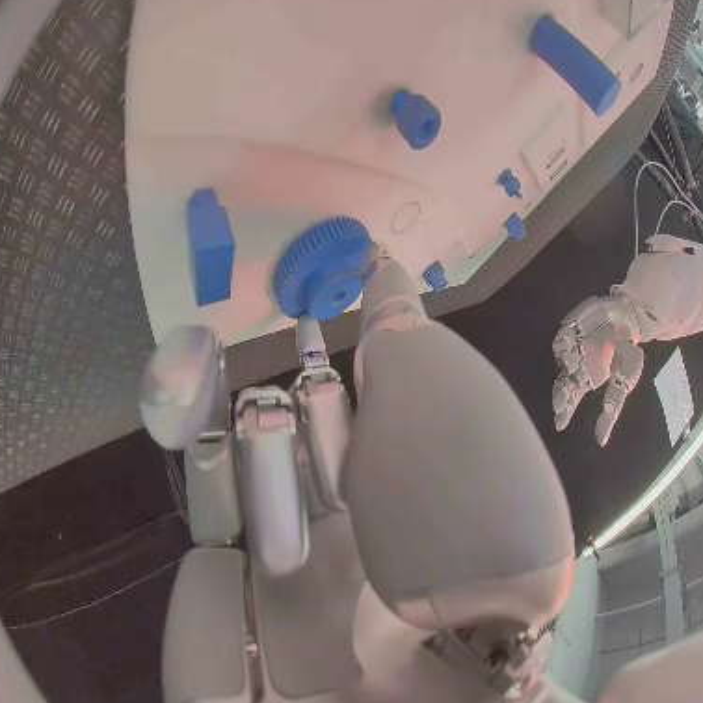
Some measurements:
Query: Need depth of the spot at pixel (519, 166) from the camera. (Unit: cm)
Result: 15.8 cm.
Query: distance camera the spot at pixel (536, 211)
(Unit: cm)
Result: 29.1 cm.
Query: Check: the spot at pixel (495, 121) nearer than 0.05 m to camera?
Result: No.
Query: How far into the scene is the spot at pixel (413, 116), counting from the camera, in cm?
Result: 6.6 cm.
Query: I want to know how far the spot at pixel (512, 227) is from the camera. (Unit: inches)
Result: 9.5 in.
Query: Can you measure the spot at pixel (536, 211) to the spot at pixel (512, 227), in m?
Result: 0.116 m.
